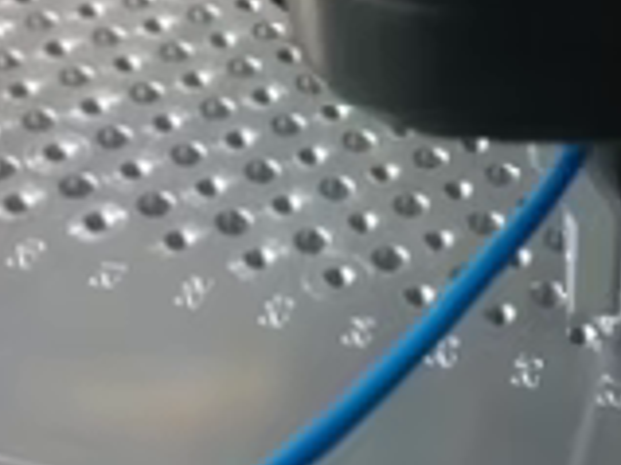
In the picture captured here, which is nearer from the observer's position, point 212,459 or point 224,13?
point 212,459

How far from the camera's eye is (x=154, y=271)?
29.1cm

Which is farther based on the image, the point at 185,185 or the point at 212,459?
the point at 185,185

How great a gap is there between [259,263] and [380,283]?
0.029 metres

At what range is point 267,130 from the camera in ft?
1.078

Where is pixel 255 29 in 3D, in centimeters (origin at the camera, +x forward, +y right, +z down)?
(36.3, -1.6, -6.1)

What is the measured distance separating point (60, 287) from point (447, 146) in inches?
4.19

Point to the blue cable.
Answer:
(333, 408)

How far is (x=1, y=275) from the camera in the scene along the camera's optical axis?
0.951ft

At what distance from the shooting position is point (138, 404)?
263 millimetres

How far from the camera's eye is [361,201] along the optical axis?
308 mm

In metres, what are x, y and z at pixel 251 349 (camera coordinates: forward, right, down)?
(0.274, -0.013, 0.026)

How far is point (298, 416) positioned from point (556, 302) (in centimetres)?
6.9

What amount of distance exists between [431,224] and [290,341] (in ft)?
0.169

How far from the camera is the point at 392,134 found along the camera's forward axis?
1.080 feet

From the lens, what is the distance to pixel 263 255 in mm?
295

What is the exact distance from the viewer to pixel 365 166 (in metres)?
0.318

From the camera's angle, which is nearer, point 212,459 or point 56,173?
point 212,459
